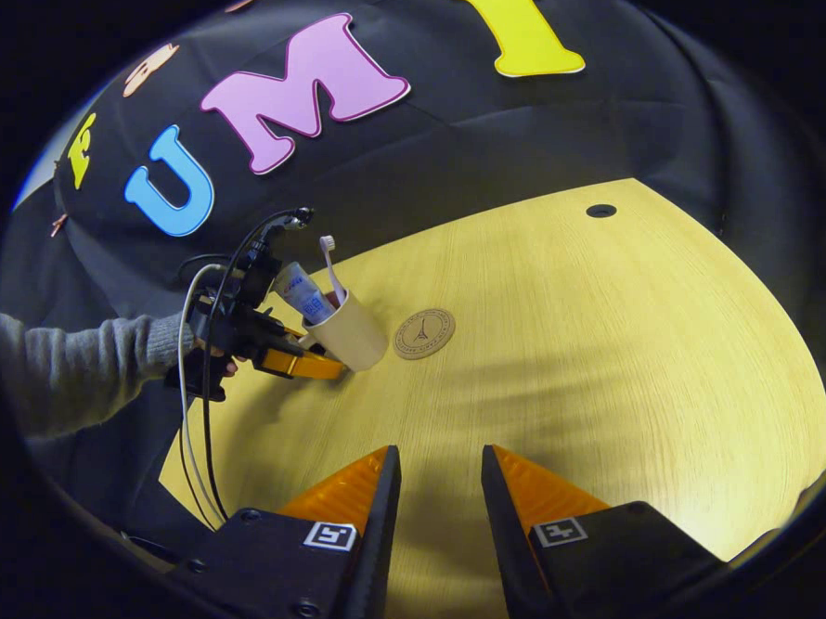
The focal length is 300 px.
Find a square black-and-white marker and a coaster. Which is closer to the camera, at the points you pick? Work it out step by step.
Square black-and-white marker: pixel (329, 535), depth: about 6.6 cm
Coaster: pixel (424, 332), depth: about 38.9 cm
Compare the depths: 6.6 < 38.9
Answer: square black-and-white marker
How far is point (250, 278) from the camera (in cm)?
26.3
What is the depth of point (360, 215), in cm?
59.4
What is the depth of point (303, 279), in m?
0.34
